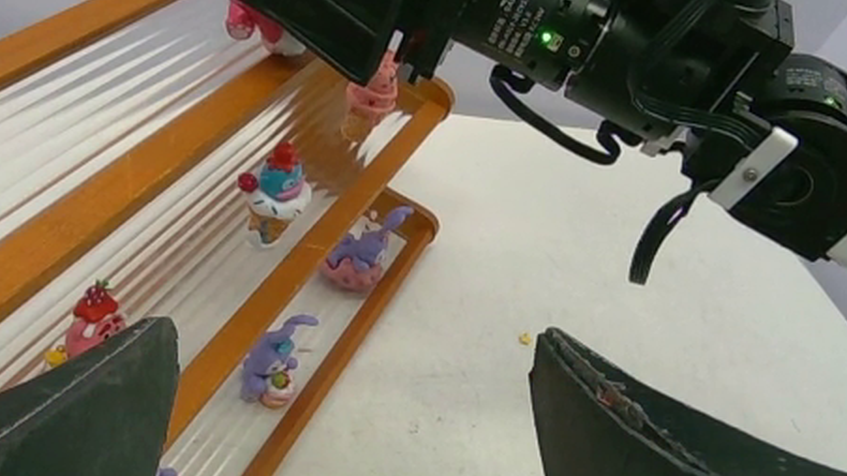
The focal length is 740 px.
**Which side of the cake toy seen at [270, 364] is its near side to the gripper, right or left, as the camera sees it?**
Right.

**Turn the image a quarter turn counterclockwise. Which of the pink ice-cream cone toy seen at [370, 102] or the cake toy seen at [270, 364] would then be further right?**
The cake toy.

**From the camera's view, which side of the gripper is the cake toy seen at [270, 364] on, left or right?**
Left.

